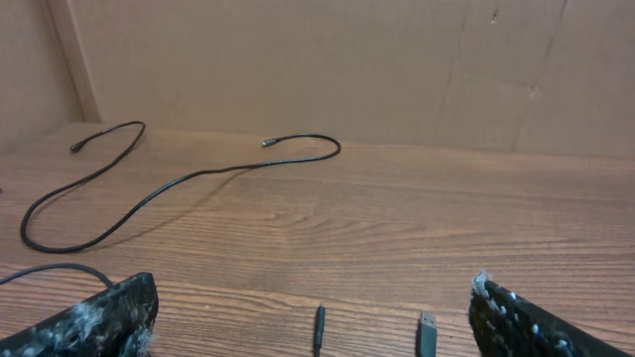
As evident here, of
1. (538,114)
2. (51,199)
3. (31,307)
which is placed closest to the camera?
(31,307)

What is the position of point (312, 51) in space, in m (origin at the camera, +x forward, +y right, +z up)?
(0.552, -0.012, 0.220)

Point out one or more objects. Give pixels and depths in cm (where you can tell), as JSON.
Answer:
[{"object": "long cable", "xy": [196, 174]}, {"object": "cardboard wall", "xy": [298, 59], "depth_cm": 56.1}]

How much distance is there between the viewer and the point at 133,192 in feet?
1.438

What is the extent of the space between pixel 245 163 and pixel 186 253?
21.1 centimetres

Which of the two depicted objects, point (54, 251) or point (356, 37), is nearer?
point (54, 251)

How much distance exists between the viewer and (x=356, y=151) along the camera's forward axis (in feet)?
1.886

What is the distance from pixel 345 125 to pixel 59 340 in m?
0.574

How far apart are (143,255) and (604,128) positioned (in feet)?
2.460

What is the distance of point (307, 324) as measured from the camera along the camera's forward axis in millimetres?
274

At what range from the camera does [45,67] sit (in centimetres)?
58.5

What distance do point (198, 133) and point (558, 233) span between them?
1.954 feet

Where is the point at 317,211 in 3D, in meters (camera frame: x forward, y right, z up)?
(0.416, -0.001, -0.041)

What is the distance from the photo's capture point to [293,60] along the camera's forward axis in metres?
0.562

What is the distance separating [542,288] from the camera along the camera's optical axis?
0.315 metres

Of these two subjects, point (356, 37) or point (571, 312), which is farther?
point (356, 37)

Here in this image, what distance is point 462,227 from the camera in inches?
15.60

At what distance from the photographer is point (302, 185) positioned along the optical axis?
46.8 centimetres
